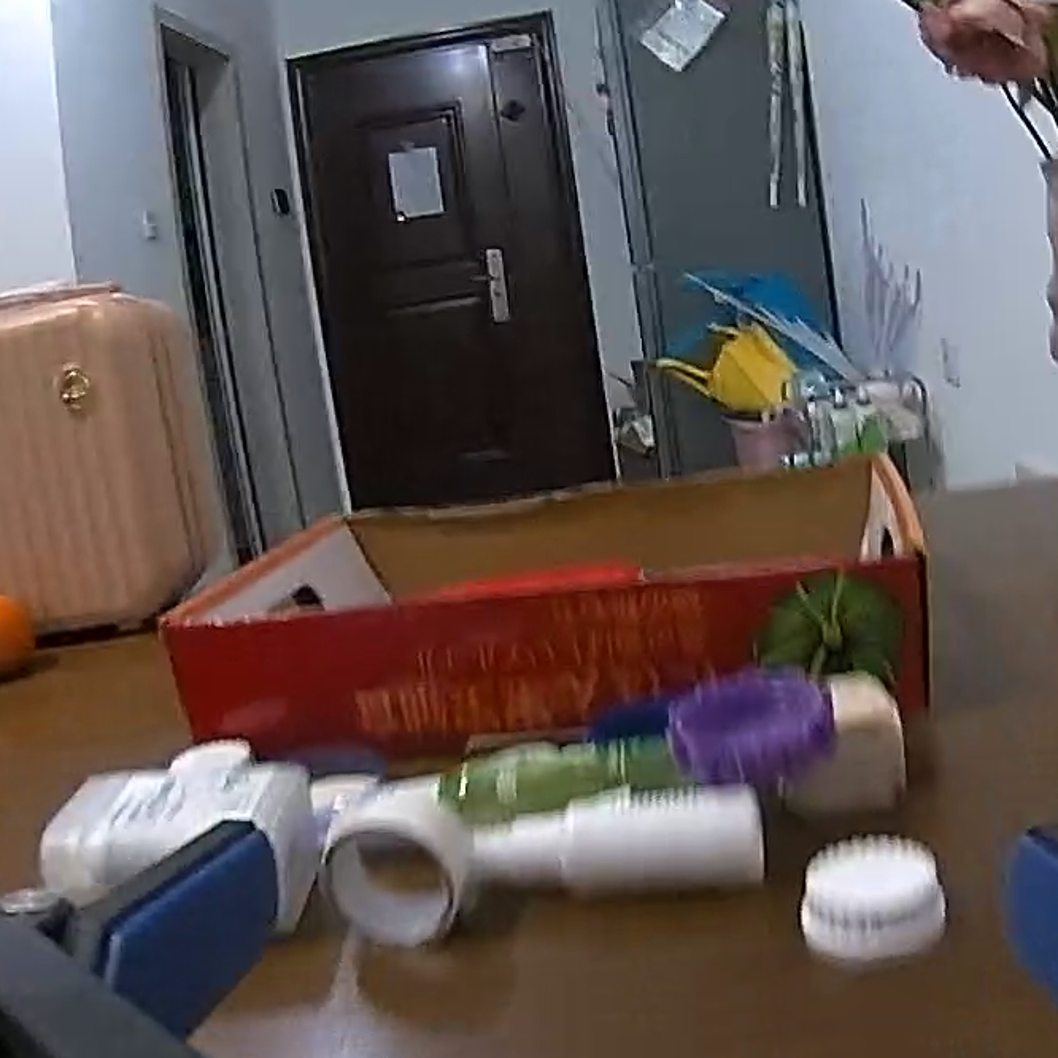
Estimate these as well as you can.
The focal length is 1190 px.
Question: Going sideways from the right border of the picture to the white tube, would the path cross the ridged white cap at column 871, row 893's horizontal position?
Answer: Yes

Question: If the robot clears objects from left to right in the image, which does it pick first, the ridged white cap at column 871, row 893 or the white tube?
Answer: The white tube

